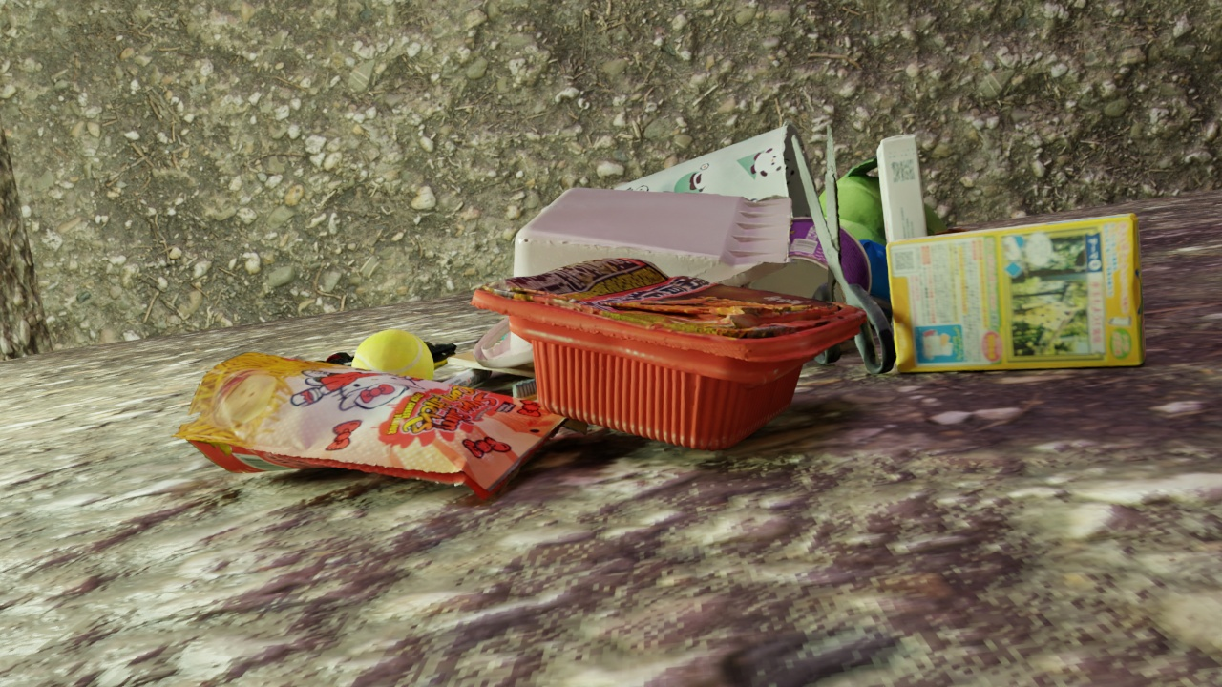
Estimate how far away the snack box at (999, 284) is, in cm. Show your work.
Opposite edges: (890, 300), (1141, 285)
Real size ≈ 15.5 cm
Apparent size = √((1141 − 890)² + (300 − 285)²) = 251 px
Focal length ≈ 880 px
Distance = focal length × real size / apparent size = 880 × 15.5 / 251 = 54.3 cm
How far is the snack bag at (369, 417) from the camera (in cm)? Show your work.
Opposite edges: (192, 398), (537, 448)
Real size ≈ 19.8 cm
Apparent size = √((537 − 192)² + (448 − 398)²) = 349 px
Distance = focal length × real size / apparent size = 880 × 19.8 / 349 = 49.9 cm
